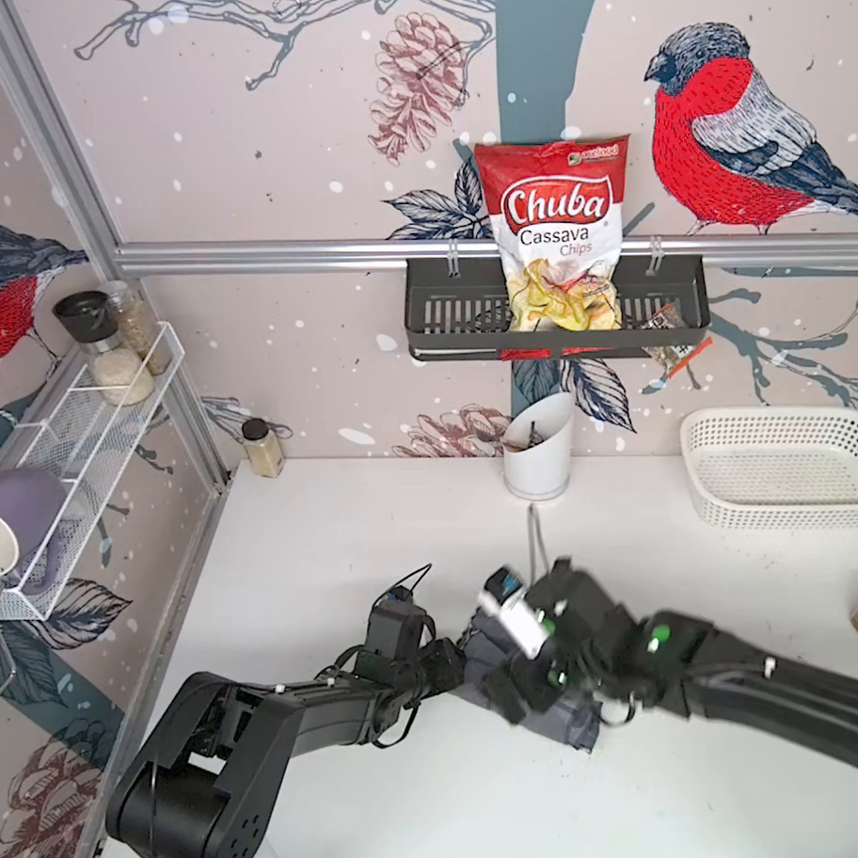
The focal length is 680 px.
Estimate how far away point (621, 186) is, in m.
0.84
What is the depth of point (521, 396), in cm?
118.5
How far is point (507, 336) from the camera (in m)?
0.93
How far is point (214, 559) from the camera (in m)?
1.14
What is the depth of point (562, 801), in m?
0.87
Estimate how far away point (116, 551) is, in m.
0.99
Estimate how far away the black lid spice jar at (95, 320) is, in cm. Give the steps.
Actual size ≈ 8.0 cm
Edge pixels: (74, 292), (116, 349)
Size in pixels = √((116 − 74)² + (349 − 292)²) = 71 px
Distance from the camera = focal length × actual size ÷ size in pixels = 680 × 8.0 ÷ 71 = 76.6 cm
